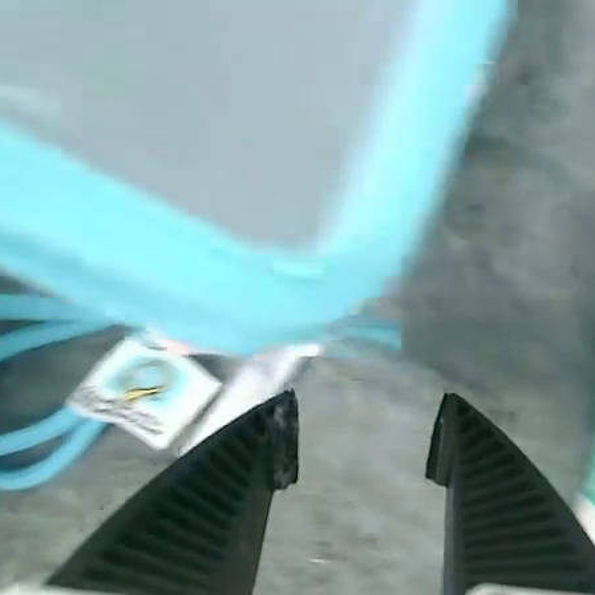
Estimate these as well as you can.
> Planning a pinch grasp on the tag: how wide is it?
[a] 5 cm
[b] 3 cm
b
